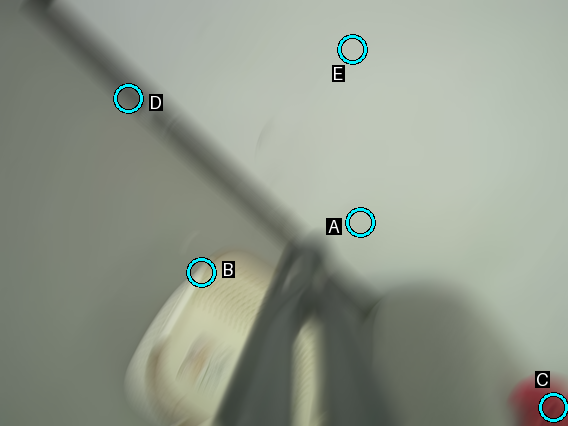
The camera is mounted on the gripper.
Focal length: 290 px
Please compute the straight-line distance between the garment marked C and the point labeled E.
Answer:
70 cm.
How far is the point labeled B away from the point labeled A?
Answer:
41 cm.
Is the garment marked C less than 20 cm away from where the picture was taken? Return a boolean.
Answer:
False
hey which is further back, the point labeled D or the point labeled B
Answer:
The point labeled D.
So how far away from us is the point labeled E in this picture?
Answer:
46 cm.
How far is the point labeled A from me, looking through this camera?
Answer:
69 cm.
